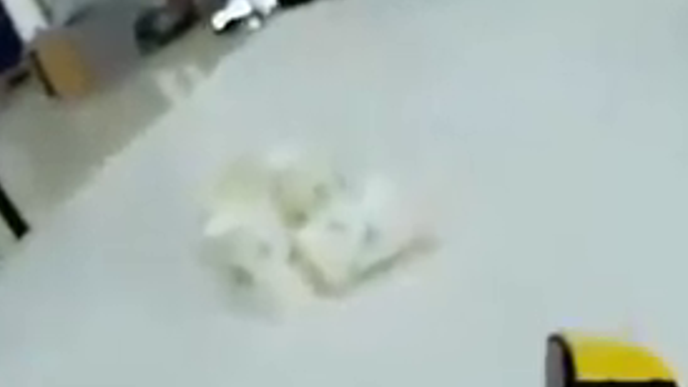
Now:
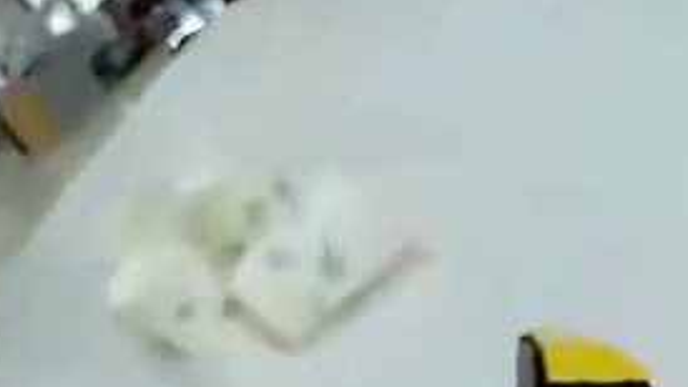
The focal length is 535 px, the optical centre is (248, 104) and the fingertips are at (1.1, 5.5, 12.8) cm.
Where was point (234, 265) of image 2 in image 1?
[300, 226]
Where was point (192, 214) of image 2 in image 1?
[276, 185]
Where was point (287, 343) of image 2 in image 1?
[330, 289]
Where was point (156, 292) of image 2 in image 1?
[251, 234]
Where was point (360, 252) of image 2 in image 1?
[392, 232]
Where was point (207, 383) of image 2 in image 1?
[261, 310]
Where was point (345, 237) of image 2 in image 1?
[383, 219]
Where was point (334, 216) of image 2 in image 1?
[379, 204]
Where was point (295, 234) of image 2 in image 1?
[348, 212]
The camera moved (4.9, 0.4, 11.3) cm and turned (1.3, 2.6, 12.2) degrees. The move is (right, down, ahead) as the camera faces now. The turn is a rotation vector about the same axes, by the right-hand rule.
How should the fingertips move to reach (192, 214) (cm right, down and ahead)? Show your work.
In image 1: (276, 185)
Lens distortion: small
With the camera's turn undone = (276, 185) rotated by (-1.3, -2.6, -12.2) degrees = (270, 192)
Shift in x = 270 - 192 = 78 px
Pixels from centre = 270 - 248 = 22 px
Depth = (focal length · move right - pixels from centre · move ahead) / shift = (535 · 4.9 - 22 · 11.3) / 78 = (2621.5 - 248.6) / 78 = 2372.9 / 78 = 30.4 cm
Right of the camera ≈ -3.2 cm
Down from the camera ≈ 6.4 cm
Offset = (right, down, depth) - fingertips = (-3.2, 6.4, 30.4) - (1.1, 5.5, 12.8) = (-4.3, 0.9, 17.6) cm
Between the fingers? no
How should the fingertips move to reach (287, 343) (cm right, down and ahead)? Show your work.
In image 1: (330, 289)
Lens distortion: too large to triangulate
Depth ≈ 26.5 cm
Right of the camera ≈ 2.1 cm
Down from the camera ≈ 12.7 cm
Offset = (right, down, depth) - fingertips = (2.1, 12.7, 26.5) - (1.1, 5.5, 12.8) = (1.0, 7.2, 13.7) cm
Between the fingers? no
